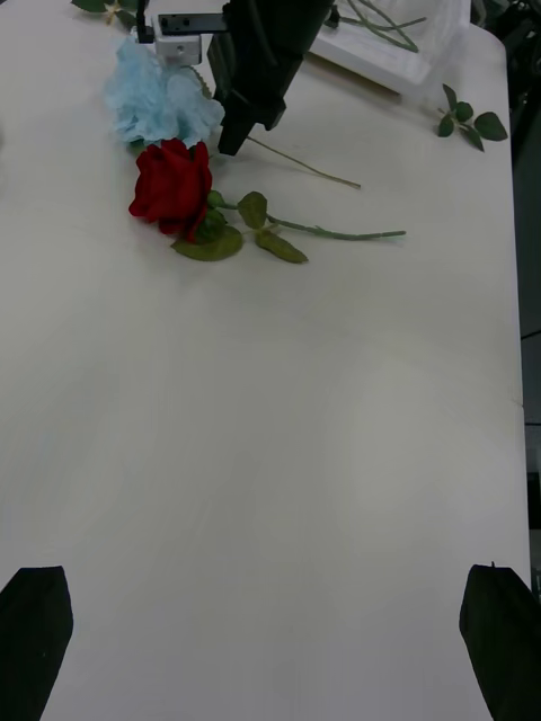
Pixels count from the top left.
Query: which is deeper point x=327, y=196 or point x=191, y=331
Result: Point x=327, y=196
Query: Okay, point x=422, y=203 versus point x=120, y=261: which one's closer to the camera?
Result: Point x=120, y=261
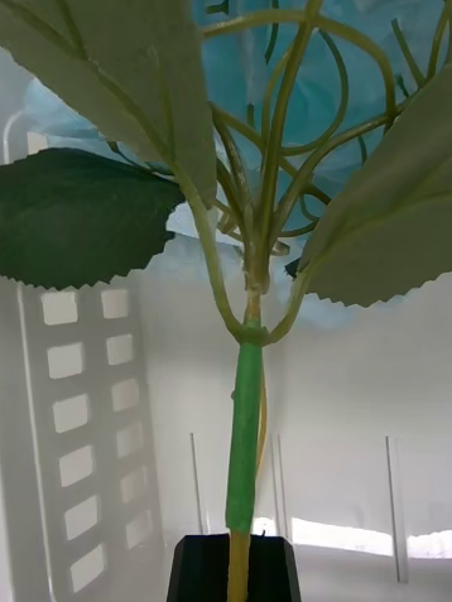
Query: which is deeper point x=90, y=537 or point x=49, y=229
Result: Point x=90, y=537
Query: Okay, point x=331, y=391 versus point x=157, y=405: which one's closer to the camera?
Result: Point x=331, y=391
